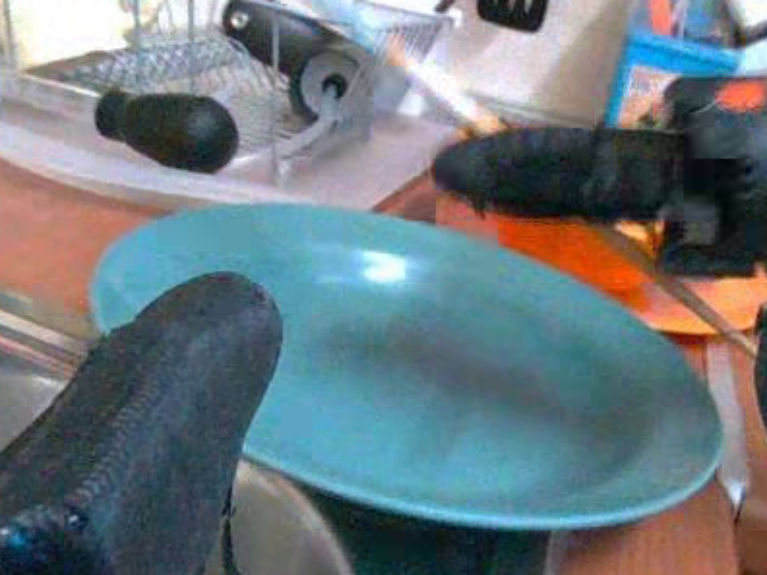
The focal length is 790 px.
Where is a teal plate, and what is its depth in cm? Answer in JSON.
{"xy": [460, 382], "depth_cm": 31.5}
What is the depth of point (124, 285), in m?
0.268
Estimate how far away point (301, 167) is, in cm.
50.1
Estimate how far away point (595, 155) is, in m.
0.233
